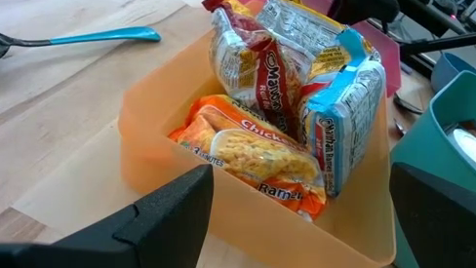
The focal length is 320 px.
Lateral shift needed to align the end effector with the orange bin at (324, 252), in centimeters? Format: JSON Count left as positive. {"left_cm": -2.0}
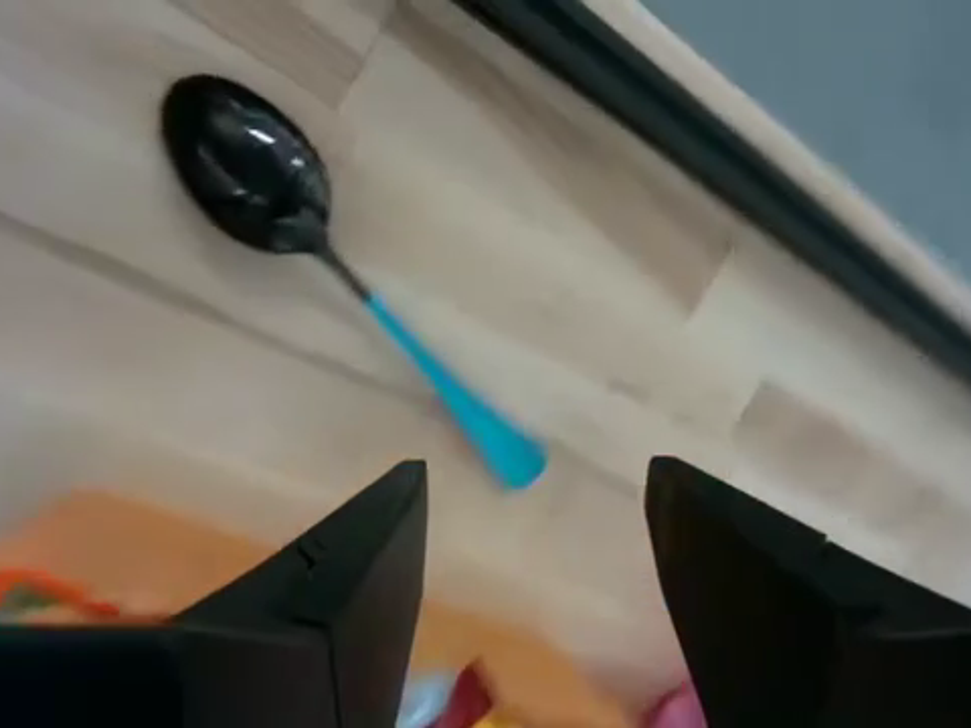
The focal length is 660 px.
Lateral shift needed to align the end effector with the blue-handled spoon, in centimeters? Format: JSON Count left as positive. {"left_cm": 8.9}
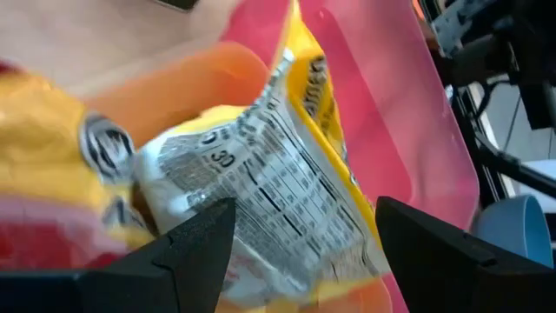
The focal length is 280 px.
Lateral shift needed to align the end effector with the yellow ramen packet at (66, 150), in centimeters? Format: JSON Count left as positive. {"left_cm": 6.2}
